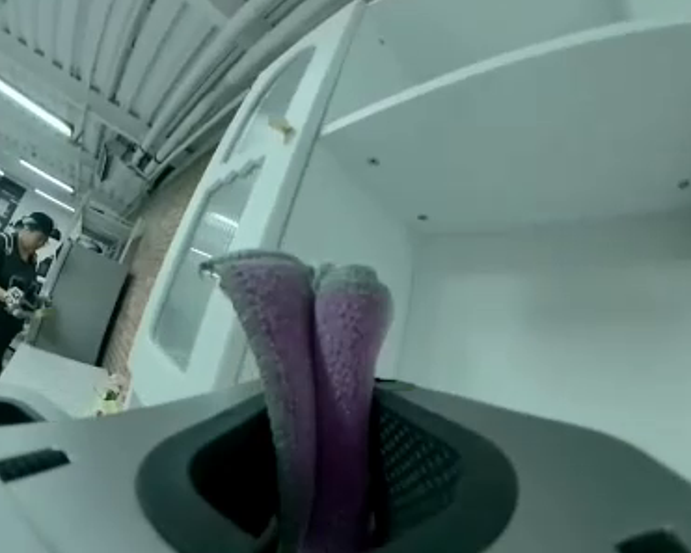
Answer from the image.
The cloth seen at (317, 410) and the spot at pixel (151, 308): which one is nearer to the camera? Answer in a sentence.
The cloth seen at (317, 410) is nearer.

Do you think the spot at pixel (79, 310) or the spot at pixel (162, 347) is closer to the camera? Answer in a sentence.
It's the spot at pixel (162, 347).

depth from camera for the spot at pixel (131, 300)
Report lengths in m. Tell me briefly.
Looks like 1.738 meters.

